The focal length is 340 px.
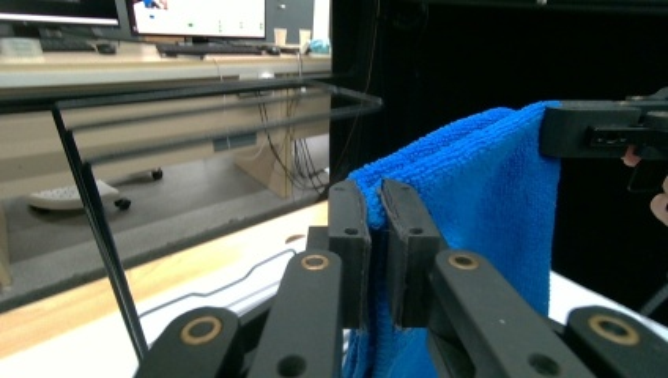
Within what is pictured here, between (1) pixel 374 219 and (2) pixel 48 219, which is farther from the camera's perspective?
(2) pixel 48 219

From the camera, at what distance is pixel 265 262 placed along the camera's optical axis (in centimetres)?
49.5

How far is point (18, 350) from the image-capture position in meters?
0.364

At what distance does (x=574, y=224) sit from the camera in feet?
3.597

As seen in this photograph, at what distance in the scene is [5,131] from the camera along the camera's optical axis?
1053 millimetres

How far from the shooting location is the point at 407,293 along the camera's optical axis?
0.253 ft

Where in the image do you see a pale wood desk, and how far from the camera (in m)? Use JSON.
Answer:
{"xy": [142, 71], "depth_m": 1.181}

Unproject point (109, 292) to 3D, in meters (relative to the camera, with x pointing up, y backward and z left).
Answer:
(-0.135, -0.444, 0.295)

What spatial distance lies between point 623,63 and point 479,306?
3.986 feet

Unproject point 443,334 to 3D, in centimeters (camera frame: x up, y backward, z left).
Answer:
(-3.0, -7.1, -2.3)

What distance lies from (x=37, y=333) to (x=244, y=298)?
229mm

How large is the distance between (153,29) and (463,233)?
1.721 meters

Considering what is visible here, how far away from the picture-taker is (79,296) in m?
0.433

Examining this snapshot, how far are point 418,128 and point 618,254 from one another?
852mm

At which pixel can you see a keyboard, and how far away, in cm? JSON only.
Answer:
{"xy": [213, 49], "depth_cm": 149.6}

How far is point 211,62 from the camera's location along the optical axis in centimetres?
133.8

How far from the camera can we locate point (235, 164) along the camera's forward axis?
221.3 cm

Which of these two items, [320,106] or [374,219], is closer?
[374,219]

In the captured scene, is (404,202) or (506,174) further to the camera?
(506,174)
